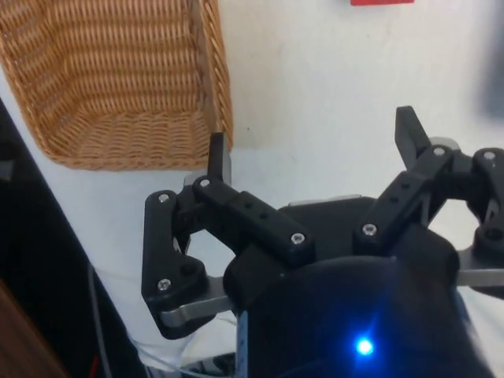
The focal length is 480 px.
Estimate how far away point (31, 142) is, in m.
0.55
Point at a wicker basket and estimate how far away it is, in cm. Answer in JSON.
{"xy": [117, 141], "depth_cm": 49.8}
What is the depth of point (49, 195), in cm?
63.3
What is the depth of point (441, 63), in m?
0.46
